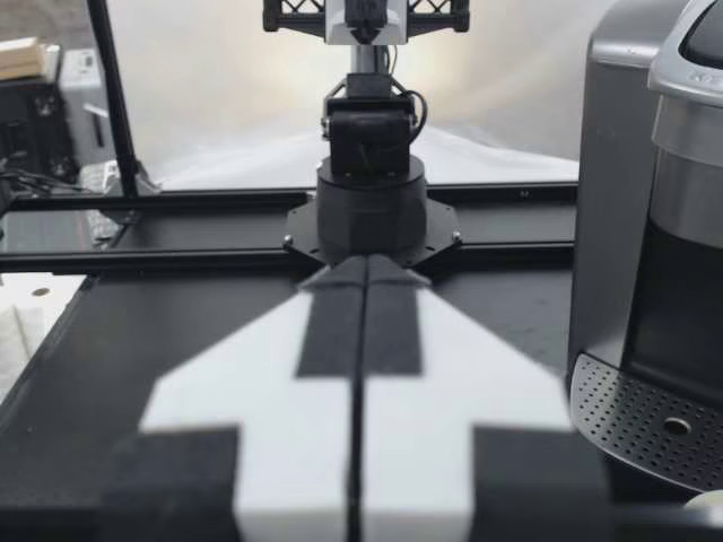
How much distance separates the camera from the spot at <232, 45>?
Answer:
97.4 cm
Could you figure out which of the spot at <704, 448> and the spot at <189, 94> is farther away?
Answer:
The spot at <189, 94>
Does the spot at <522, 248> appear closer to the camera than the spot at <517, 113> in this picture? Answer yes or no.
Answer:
Yes
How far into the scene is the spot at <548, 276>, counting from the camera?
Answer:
76.7 cm
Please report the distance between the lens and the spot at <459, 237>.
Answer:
78.8 cm
